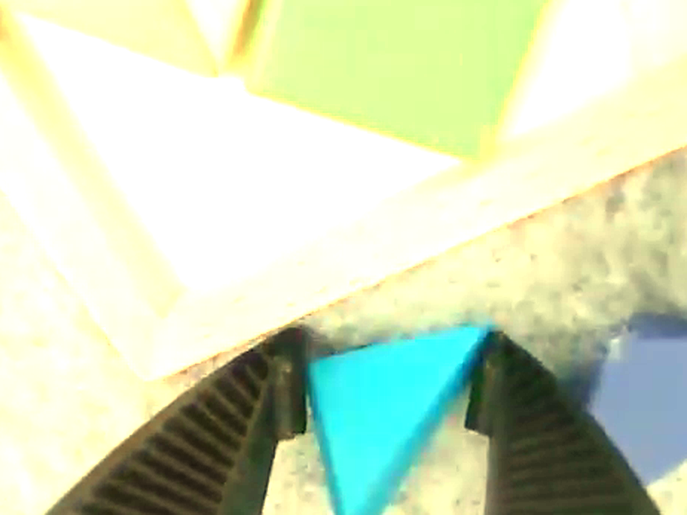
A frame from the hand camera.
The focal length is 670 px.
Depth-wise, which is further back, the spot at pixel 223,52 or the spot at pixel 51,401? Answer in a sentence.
Measured from the camera, the farther of the spot at pixel 223,52 and the spot at pixel 51,401 is the spot at pixel 51,401.
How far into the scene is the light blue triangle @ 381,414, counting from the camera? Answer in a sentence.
The light blue triangle @ 381,414 lies at roughly 110 mm from the camera.
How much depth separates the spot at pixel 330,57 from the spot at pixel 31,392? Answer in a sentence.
Compared with the spot at pixel 330,57, the spot at pixel 31,392 is farther from the lens by 30 mm.
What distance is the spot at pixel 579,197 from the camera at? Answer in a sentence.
Along the camera's viewing axis, the spot at pixel 579,197 is 112 mm out.
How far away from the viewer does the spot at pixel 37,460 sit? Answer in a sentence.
The spot at pixel 37,460 lies at roughly 124 mm from the camera.
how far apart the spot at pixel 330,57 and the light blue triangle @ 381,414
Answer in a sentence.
The distance from the spot at pixel 330,57 to the light blue triangle @ 381,414 is 57 mm.
